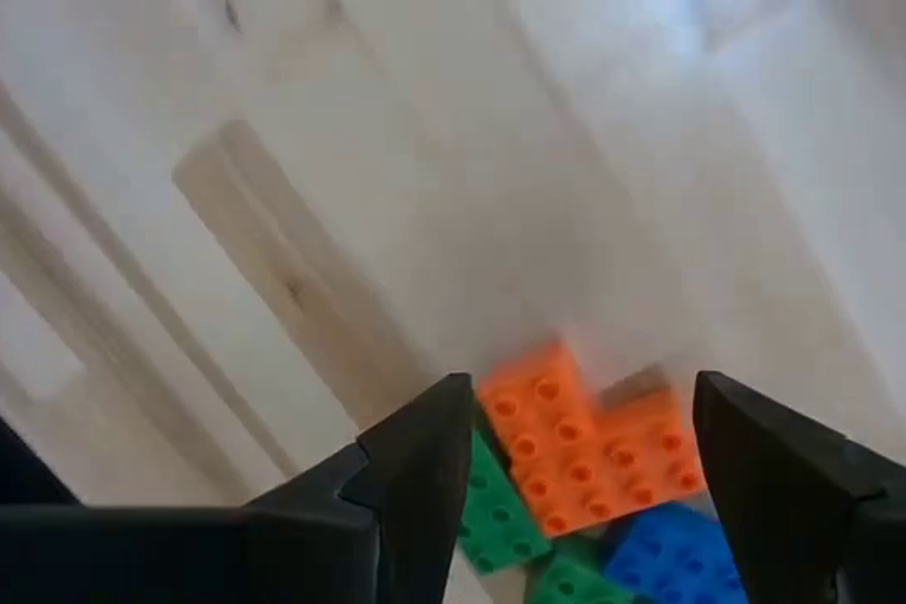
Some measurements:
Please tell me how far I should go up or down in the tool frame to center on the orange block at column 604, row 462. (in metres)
down: 0.06 m
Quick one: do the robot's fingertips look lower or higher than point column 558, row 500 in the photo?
higher
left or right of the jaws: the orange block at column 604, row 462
right
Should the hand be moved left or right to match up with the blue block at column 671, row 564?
right
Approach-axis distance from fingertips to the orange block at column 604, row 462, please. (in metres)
roughly 0.06 m
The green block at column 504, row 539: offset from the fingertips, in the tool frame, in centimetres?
left: 2 cm, down: 10 cm and forward: 6 cm
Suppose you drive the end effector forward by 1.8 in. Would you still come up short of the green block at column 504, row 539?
yes
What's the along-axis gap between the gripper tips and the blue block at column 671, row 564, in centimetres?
roughly 5 cm
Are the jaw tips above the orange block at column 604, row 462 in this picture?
yes
